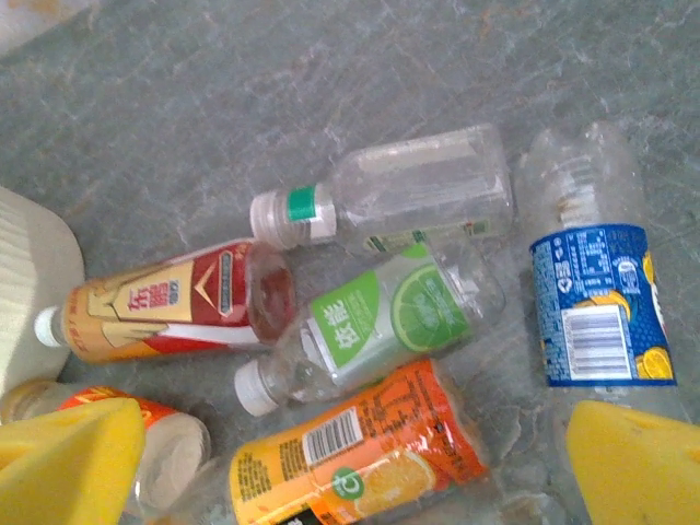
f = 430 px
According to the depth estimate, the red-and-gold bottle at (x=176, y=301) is 25 cm from the camera.
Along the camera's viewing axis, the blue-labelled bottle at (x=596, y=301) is 20 cm out.
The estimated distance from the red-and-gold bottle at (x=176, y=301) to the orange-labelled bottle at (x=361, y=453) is 14 cm.
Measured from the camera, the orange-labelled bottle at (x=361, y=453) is 21 cm away.
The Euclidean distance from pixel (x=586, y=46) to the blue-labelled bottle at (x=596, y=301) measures 21 cm.
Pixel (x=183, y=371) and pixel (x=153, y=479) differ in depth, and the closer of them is pixel (x=153, y=479).
